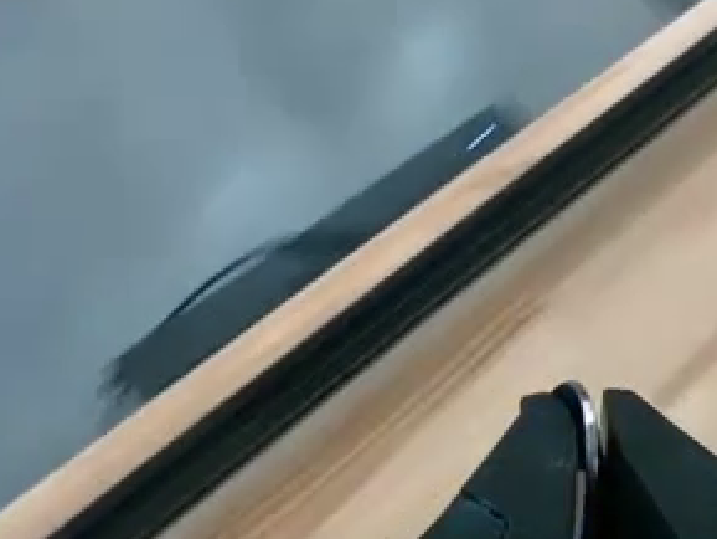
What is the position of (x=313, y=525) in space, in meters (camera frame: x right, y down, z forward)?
(-0.015, 0.095, 0.303)

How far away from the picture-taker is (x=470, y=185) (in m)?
0.347

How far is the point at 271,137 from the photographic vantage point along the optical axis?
57.18 inches

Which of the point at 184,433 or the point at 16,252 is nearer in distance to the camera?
the point at 184,433

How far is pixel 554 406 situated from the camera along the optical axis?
0.317ft

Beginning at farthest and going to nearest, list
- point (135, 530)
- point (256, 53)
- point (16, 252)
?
point (256, 53) > point (16, 252) > point (135, 530)

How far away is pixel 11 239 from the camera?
1391 mm

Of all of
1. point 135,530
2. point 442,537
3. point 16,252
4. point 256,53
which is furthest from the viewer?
point 256,53

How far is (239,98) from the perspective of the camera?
149.5 centimetres

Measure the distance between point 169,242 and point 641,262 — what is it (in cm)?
111.3

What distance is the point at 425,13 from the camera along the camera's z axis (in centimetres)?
156.3

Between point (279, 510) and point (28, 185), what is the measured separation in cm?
125.5

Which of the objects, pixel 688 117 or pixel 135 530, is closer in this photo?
pixel 135 530

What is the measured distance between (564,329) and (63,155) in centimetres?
128.1

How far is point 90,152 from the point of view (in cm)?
145.8

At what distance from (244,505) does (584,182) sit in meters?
0.198

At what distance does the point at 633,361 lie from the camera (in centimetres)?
32.2

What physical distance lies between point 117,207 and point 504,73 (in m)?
0.714

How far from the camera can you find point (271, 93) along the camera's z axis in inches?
58.96

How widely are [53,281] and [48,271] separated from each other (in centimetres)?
2.1

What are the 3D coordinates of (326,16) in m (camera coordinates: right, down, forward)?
(-0.053, -0.479, 1.571)

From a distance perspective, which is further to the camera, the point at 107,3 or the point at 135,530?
the point at 107,3

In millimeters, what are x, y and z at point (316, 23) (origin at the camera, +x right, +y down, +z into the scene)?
(-71, -462, 1566)
